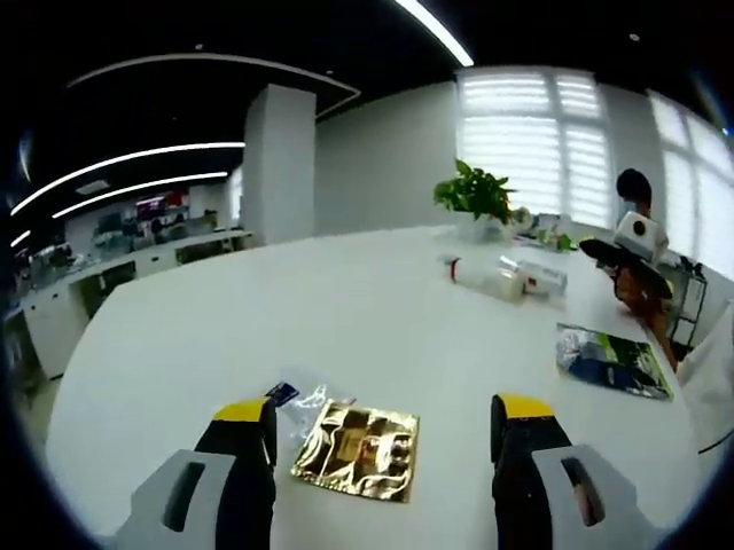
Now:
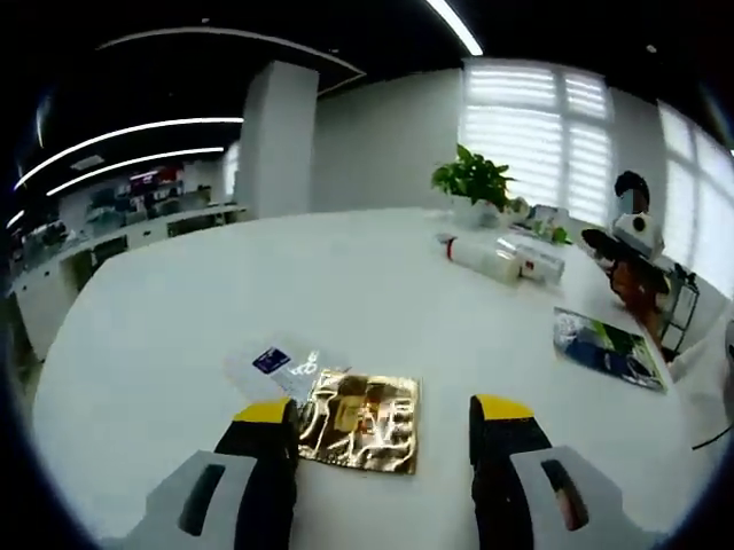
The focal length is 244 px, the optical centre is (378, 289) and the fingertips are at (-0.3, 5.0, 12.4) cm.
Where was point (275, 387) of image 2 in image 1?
[286, 420]
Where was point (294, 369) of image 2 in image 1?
[302, 402]
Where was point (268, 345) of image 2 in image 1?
[278, 379]
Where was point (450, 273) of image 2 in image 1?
[453, 295]
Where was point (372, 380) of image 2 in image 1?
[374, 415]
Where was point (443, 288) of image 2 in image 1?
[446, 312]
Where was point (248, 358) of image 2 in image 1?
[257, 391]
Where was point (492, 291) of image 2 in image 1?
[496, 311]
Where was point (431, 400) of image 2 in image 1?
[427, 436]
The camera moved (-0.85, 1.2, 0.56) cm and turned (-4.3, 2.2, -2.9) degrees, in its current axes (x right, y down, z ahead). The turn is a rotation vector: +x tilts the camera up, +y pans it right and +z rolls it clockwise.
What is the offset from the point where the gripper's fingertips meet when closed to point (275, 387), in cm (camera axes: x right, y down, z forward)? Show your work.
In image 1: (286, 420)
Lens distortion: too large to triangulate
Estimated depth ≈ 13.1 cm
Right of the camera ≈ -6.3 cm
Down from the camera ≈ 6.0 cm
From the fingertips = (right, down, depth) - fingertips = (-6.3, 6.0, 13.1) - (-0.3, 5.0, 12.4) = (-6.0, 1.0, 0.7) cm
Between the fingers? no
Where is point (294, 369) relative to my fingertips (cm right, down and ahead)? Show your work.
In image 1: (302, 402)
Lens distortion: too large to triangulate
Estimated depth ≈ 14.8 cm
Right of the camera ≈ -5.6 cm
Down from the camera ≈ 5.3 cm
From the fingertips = (right, down, depth) - fingertips = (-5.6, 5.3, 14.8) - (-0.3, 5.0, 12.4) = (-5.3, 0.3, 2.4) cm
Between the fingers? no
